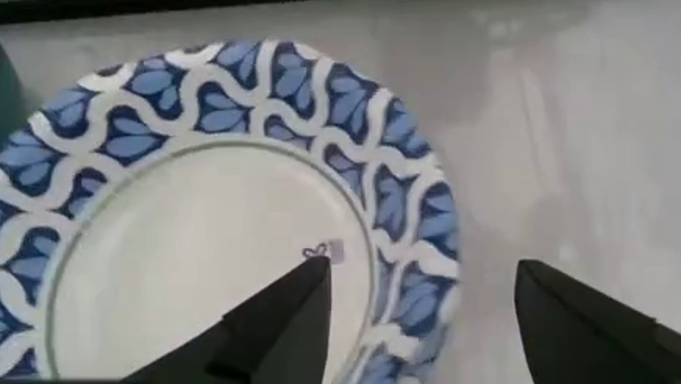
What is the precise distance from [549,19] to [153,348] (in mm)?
265

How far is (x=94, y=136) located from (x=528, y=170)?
0.19 meters

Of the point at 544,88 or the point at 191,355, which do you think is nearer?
the point at 191,355

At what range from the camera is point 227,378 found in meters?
0.06

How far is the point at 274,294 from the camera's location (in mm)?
85

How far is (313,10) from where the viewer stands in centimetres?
31.8

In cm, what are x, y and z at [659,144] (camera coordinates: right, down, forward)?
(15.3, -2.3, 23.1)

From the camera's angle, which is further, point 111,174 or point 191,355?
point 111,174

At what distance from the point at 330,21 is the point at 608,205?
19.2 centimetres

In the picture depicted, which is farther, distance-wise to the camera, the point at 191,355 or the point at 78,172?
the point at 78,172

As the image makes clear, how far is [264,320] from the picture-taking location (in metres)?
0.07

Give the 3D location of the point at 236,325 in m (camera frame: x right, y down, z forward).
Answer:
(-0.015, 0.019, 0.074)

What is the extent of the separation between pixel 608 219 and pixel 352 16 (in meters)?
0.19

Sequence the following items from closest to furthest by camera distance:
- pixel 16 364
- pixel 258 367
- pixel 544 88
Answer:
pixel 258 367 < pixel 16 364 < pixel 544 88

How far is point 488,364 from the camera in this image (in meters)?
0.20

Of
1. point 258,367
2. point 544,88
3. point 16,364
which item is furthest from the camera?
point 544,88

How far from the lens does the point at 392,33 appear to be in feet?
0.98

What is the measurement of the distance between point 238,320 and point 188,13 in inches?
12.06

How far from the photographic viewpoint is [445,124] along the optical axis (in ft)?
0.85

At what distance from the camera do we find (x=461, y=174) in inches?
9.57

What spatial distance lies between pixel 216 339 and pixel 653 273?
196 mm

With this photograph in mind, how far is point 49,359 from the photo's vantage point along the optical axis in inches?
7.69

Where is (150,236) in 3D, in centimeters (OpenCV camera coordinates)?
(-8.1, 1.9, 22.2)
